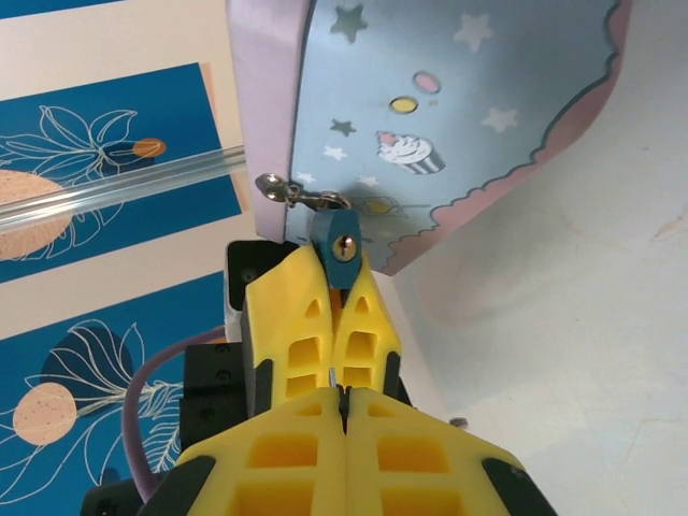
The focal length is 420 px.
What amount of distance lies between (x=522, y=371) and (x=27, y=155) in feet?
2.714

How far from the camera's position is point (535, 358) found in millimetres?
255

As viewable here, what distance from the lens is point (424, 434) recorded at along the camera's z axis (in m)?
0.071

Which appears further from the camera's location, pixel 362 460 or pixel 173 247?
pixel 173 247

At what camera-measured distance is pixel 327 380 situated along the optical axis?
137mm

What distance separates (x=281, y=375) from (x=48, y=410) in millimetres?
822

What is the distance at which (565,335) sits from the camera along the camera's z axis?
0.222 m

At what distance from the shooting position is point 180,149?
84.4 centimetres

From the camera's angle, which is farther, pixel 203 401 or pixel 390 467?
pixel 203 401

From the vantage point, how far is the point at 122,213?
34.02 inches

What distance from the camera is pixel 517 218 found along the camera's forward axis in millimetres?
231

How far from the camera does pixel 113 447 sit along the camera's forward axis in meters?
0.733

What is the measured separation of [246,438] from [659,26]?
0.554 ft

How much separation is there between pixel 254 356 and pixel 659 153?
153 mm

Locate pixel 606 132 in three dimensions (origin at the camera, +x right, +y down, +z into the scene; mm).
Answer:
(103, -49, 162)

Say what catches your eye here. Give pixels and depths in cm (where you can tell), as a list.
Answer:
- key (332, 377)
- padlock (343, 245): 12.8 cm

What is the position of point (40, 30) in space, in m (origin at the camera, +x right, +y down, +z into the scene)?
(-0.381, -0.287, 0.529)

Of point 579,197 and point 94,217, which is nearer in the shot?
point 579,197
